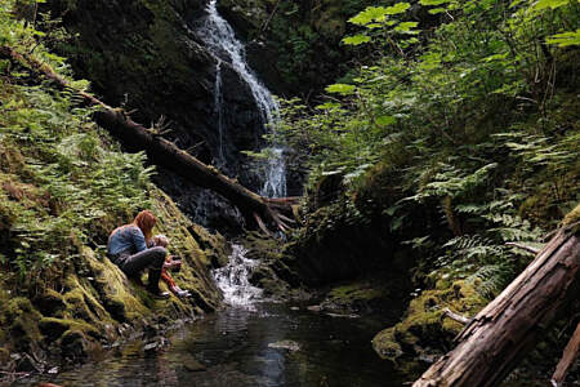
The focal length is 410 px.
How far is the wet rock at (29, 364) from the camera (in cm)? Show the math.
Endpoints: (16, 364), (42, 364)
Real size ≈ 23.5 cm
Apparent size = 42 − 16 = 26 px
Distance = focal length × real size / apparent size = 410 × 23.5 / 26 = 370.6 cm
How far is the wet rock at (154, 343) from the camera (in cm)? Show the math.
Endpoints: (144, 352), (167, 338)
Real size ≈ 31.6 cm
Apparent size = √((167 − 144)² + (352 − 338)²) = 27 px
Distance = focal length × real size / apparent size = 410 × 31.6 / 27 = 479.9 cm
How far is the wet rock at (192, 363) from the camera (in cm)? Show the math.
Endpoints: (184, 357), (204, 370)
Real size ≈ 25.0 cm
Apparent size = √((204 − 184)² + (370 − 357)²) = 24 px
Distance = focal length × real size / apparent size = 410 × 25.0 / 24 = 427.1 cm
